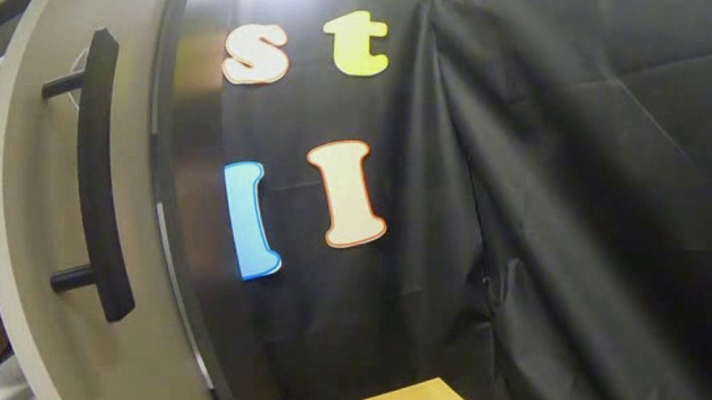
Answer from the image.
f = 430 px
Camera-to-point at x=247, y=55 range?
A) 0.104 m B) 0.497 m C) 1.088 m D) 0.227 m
C) 1.088 m
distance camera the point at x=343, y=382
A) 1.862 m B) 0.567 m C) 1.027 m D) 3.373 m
C) 1.027 m
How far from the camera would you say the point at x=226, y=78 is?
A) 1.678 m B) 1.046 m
B) 1.046 m
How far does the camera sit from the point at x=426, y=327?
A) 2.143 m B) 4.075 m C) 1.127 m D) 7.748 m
C) 1.127 m
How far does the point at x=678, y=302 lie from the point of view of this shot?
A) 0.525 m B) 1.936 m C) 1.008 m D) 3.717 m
A) 0.525 m
